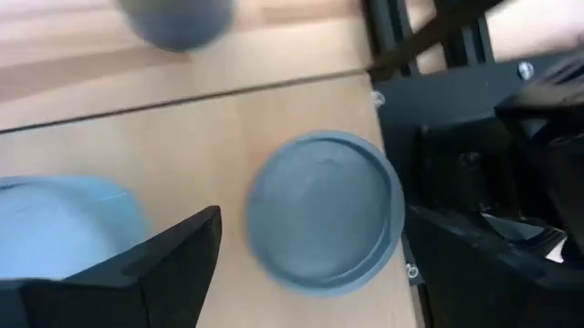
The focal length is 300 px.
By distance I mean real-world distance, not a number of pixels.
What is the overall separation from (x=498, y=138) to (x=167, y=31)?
0.183m

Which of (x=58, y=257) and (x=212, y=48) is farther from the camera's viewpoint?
(x=212, y=48)

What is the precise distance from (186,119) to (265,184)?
0.188 feet

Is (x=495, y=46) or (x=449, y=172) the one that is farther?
(x=495, y=46)

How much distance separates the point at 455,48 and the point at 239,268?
0.200 meters

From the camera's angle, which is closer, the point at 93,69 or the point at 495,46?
the point at 93,69

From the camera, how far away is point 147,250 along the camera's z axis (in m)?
0.070

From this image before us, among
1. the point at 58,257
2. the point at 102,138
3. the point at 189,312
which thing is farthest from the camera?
the point at 102,138

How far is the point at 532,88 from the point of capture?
9.7 cm

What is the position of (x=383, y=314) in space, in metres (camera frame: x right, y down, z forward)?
(0.052, 0.081, 0.161)

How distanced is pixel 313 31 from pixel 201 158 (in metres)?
0.119

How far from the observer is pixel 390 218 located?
0.401 ft

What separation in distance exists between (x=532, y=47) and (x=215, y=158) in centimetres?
24.5

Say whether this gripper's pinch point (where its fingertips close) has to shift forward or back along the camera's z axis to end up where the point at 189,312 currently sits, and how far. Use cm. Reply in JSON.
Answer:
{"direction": "back", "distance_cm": 3.0}

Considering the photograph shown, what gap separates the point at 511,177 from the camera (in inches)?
4.74

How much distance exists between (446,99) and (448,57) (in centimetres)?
4.4

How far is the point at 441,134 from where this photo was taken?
0.168 meters

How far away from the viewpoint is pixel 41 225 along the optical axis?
107mm

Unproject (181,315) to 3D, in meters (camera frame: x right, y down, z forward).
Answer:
(-0.028, 0.038, 0.075)

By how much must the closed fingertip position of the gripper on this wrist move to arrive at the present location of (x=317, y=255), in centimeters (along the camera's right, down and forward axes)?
(0.1, 1.8, 1.1)

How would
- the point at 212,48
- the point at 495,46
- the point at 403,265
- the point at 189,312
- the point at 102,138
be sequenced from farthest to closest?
the point at 495,46 > the point at 212,48 > the point at 403,265 > the point at 102,138 > the point at 189,312

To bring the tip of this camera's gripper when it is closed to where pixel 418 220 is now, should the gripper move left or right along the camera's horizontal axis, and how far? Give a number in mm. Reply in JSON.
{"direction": "right", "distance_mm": 32}

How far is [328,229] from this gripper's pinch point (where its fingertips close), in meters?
0.016

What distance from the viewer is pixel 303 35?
0.650 ft

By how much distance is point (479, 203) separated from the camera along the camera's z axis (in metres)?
0.134

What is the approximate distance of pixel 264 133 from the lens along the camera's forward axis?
0.491 feet

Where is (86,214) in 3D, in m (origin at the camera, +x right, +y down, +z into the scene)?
(-0.075, 0.018, 0.108)
